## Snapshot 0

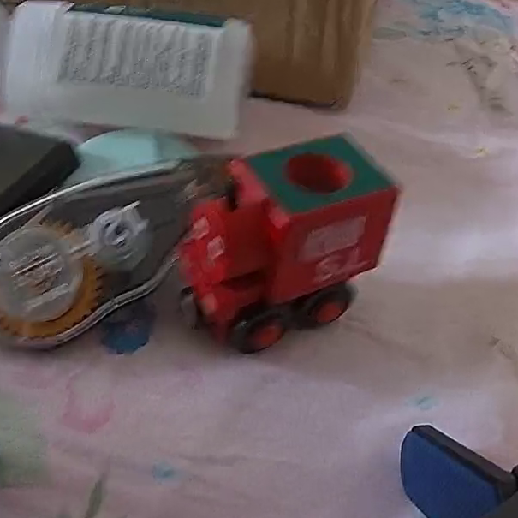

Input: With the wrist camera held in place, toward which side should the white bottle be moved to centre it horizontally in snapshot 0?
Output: right
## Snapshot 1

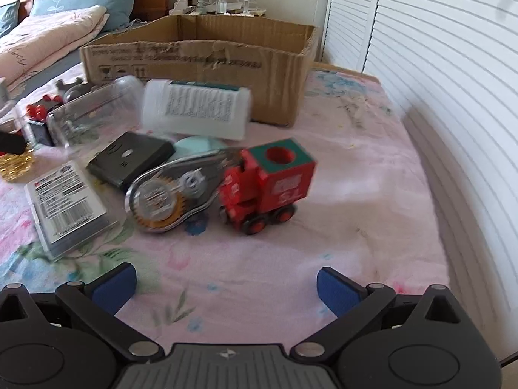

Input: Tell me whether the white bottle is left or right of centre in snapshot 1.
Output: left
